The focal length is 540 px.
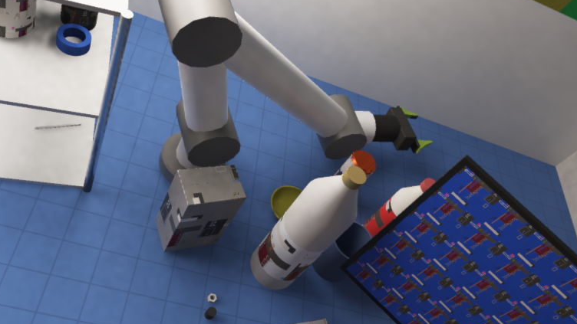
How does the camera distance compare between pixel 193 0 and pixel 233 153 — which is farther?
pixel 233 153

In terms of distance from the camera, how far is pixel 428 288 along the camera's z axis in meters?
0.824

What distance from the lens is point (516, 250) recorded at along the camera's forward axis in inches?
27.42

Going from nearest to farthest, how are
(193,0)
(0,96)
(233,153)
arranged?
(193,0)
(0,96)
(233,153)

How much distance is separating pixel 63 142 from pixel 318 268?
505mm

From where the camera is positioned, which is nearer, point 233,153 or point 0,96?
point 0,96

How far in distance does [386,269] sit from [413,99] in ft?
2.015

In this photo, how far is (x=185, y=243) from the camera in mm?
910

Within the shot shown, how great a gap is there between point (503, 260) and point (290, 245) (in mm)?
309

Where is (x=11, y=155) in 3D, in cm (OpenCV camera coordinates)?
(-45.5, -1.1, 89.0)

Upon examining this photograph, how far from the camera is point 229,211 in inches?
33.90

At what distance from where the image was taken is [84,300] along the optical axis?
815 mm

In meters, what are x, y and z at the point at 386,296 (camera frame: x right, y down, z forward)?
(0.161, 0.221, 0.891)

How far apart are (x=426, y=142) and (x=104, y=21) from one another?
688 mm

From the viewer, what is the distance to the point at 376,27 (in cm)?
119.1

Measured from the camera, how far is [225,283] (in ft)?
3.023

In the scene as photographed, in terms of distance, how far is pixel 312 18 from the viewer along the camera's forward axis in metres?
1.181
